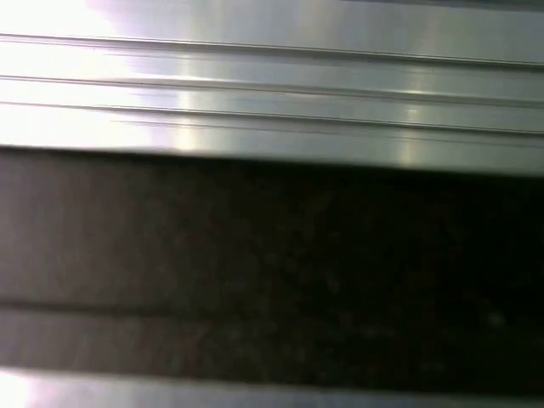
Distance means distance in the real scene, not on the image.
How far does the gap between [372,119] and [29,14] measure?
0.690ft

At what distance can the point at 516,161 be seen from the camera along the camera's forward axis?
0.614 ft

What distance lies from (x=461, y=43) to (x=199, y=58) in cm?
15.4

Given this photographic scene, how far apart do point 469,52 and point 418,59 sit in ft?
0.099

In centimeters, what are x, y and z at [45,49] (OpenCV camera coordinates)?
(-13.4, -9.4, 19.7)

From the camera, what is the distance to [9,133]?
0.194 metres

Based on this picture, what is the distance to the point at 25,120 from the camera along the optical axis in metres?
0.194

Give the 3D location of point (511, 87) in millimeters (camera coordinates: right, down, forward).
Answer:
(141, -71, 195)

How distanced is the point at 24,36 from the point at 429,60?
23.9 centimetres

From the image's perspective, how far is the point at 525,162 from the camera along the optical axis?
18.7 cm

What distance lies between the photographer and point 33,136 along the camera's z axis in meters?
0.193

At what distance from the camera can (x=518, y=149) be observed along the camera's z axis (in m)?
0.189

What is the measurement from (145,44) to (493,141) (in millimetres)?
209

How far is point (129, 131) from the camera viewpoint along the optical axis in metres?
0.193

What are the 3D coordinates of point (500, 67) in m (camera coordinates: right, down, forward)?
(0.134, -0.083, 0.195)

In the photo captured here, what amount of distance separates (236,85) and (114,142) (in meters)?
0.078

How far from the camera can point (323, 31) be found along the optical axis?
195 mm

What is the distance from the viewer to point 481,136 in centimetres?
19.1
